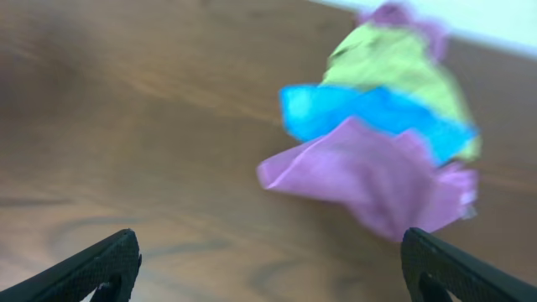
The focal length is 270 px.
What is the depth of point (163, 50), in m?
0.458
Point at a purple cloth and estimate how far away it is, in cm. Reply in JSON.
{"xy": [361, 169], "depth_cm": 34.4}
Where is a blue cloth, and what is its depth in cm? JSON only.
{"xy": [317, 106], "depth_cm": 42.7}
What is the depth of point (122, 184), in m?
0.342
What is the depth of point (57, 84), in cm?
40.1
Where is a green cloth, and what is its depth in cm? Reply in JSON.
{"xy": [379, 58], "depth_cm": 43.7}
